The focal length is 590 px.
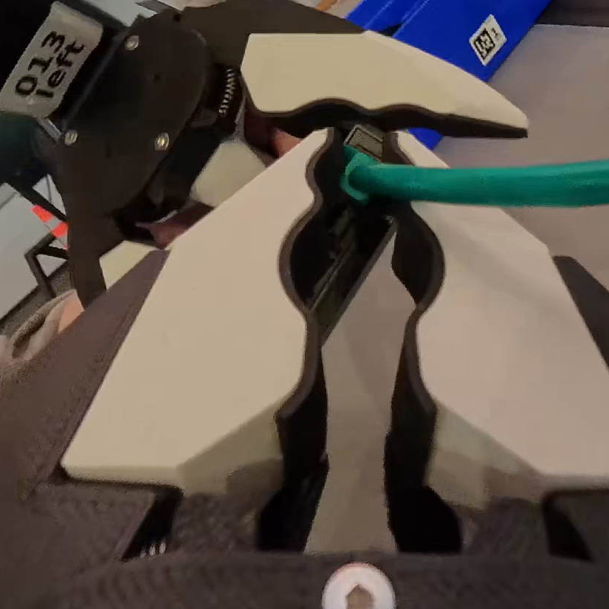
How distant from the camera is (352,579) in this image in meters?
0.057

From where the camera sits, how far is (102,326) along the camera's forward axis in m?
0.086

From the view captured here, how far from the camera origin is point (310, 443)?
8.1 centimetres

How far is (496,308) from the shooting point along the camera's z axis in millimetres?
84

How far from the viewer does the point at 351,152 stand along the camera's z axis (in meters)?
0.129

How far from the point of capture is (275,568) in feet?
0.189
